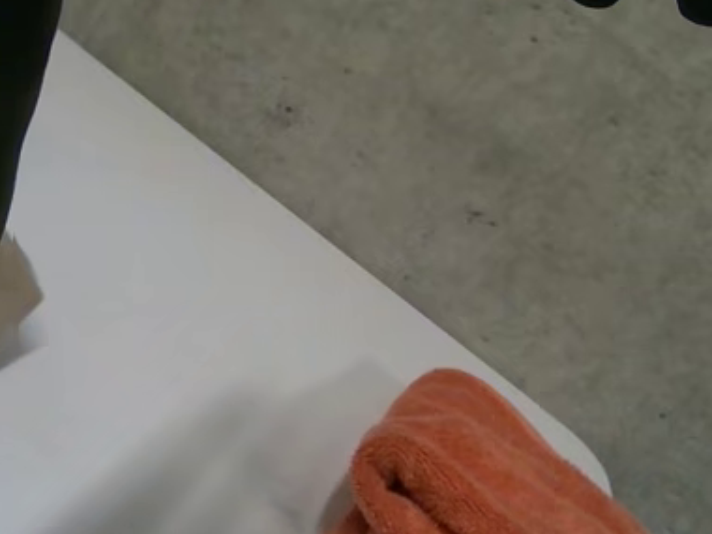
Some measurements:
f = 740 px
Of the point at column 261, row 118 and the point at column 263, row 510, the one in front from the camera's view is the point at column 263, row 510.
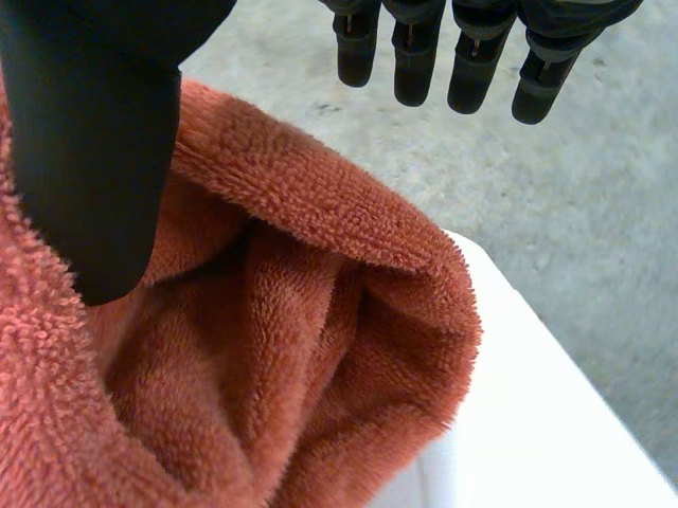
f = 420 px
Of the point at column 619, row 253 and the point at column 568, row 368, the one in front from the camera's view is the point at column 568, row 368.
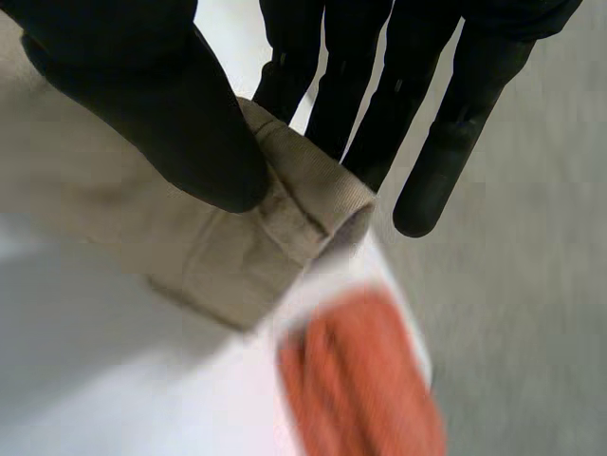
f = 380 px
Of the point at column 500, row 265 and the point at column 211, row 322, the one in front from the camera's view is the point at column 211, row 322.
